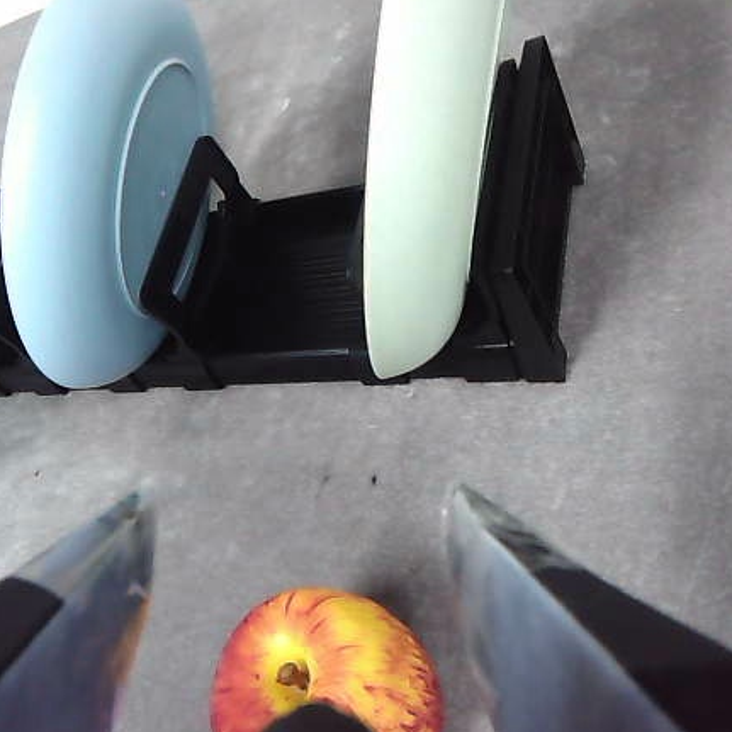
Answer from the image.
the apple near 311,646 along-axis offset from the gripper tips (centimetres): 8.0
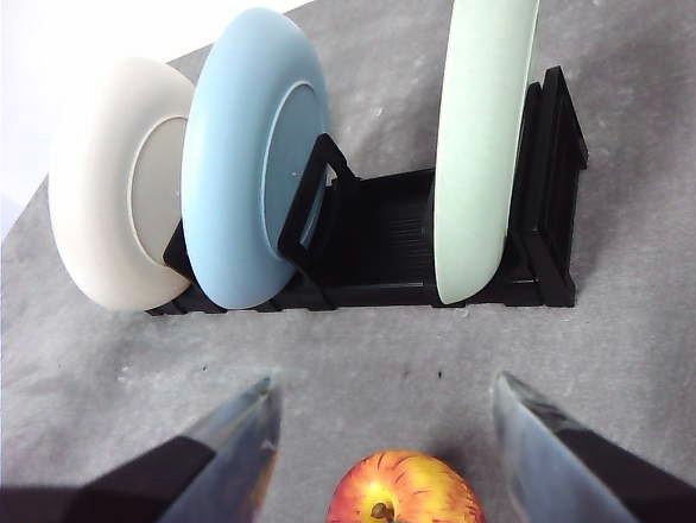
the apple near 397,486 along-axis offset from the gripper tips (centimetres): 8.0
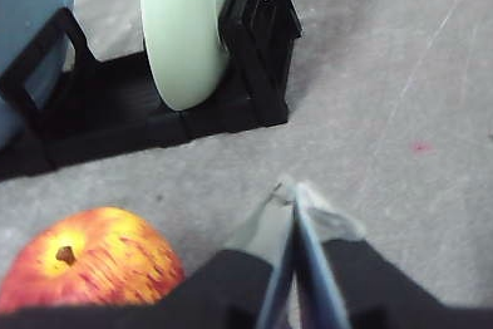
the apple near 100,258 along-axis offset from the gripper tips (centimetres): 7.1
